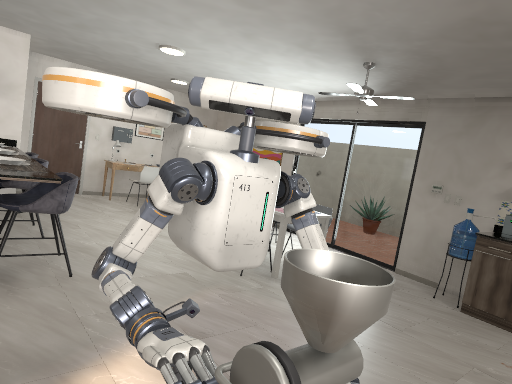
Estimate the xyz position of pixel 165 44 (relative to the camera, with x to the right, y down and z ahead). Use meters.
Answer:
(-1.126, -1.834, 4.354)

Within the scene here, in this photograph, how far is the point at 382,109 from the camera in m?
5.405

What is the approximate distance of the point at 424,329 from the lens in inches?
128.84

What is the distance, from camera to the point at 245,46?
3.906 metres

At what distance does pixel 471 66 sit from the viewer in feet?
11.058

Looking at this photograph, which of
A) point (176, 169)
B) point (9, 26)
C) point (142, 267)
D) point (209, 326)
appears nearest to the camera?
point (176, 169)

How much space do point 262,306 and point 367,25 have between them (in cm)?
256.1

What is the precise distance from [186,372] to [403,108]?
17.753ft

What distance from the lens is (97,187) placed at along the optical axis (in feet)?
24.010

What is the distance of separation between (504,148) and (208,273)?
3766 mm

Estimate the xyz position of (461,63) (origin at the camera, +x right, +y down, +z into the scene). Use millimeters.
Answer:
(1958, -1224, 3335)

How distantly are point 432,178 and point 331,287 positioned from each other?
496.8 centimetres

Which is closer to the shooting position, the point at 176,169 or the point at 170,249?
the point at 176,169

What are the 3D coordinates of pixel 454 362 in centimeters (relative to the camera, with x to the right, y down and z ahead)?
(155.4, 133.5, 274.1)

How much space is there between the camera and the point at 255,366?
404 millimetres

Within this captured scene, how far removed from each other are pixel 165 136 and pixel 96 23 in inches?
147.09

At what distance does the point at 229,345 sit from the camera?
245.4 cm

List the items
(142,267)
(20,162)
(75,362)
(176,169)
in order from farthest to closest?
1. (142,267)
2. (20,162)
3. (75,362)
4. (176,169)

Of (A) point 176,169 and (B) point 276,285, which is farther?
(B) point 276,285

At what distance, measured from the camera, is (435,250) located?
4691mm

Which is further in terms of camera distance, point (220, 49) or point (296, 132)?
point (220, 49)

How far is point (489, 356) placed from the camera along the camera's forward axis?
2.941 m

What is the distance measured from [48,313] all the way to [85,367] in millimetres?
722
